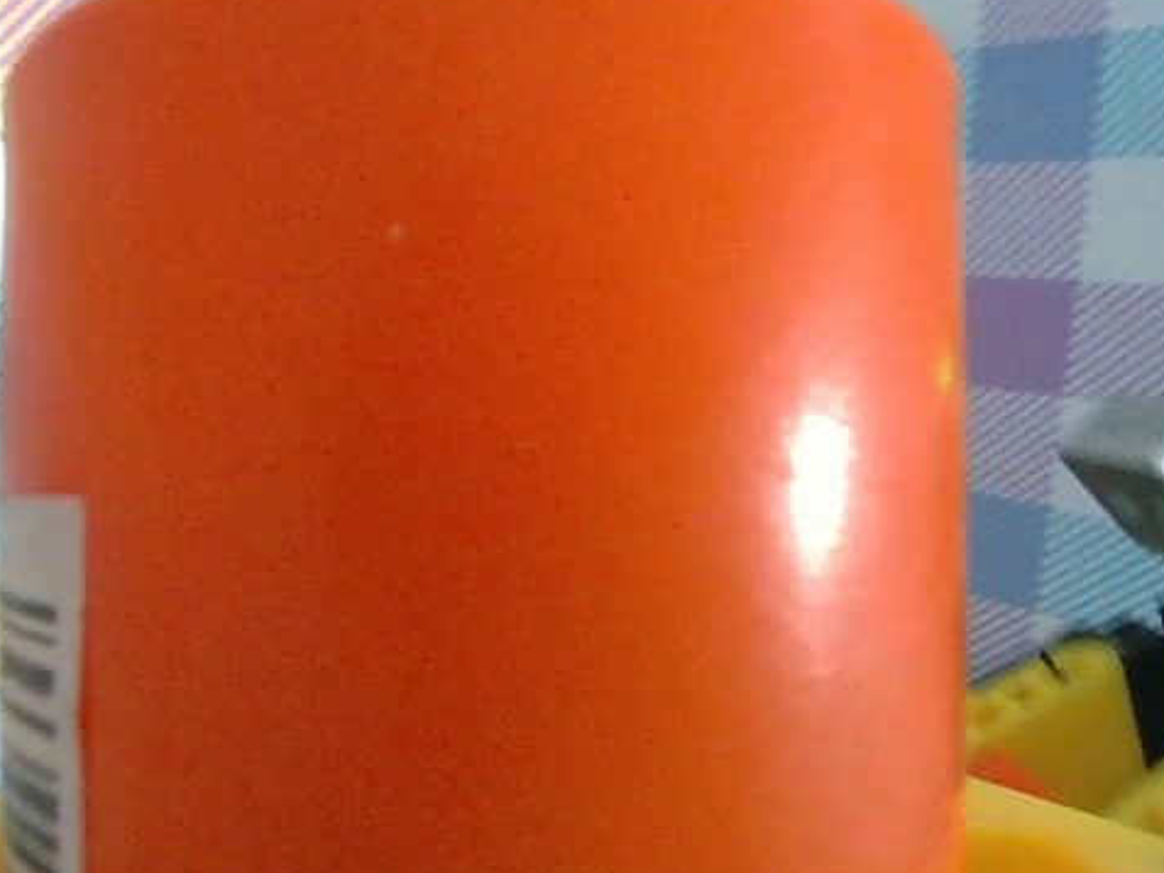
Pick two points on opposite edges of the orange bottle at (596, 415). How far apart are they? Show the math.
Physical span ≈ 5.4 cm
Opposite edges: (3, 415), (959, 415)
Apparent span = 959 − 3 = 956 px
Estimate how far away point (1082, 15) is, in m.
0.666
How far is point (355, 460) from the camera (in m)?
0.044
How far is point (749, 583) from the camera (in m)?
0.046
